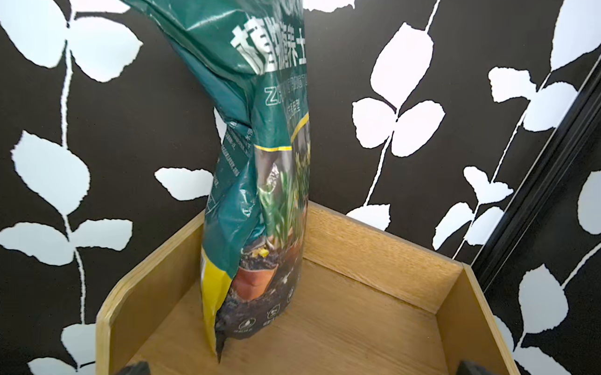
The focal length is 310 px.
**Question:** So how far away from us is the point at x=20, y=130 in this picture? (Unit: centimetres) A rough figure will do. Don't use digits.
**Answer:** Thirty-six centimetres

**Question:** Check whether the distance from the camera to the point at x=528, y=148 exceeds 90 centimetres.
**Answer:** No

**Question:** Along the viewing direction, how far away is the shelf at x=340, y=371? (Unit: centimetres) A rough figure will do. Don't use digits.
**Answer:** Thirty centimetres

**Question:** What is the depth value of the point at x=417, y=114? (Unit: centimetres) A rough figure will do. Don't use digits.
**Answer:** Forty-four centimetres

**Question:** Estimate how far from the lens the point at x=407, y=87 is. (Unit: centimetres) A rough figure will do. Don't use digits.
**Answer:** Forty-two centimetres

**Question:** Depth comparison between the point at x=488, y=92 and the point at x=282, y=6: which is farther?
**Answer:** The point at x=488, y=92

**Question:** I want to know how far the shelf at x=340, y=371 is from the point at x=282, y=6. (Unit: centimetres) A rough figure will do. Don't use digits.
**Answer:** Thirty-one centimetres

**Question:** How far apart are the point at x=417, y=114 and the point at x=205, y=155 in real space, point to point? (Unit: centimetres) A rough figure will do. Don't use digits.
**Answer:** Thirty centimetres

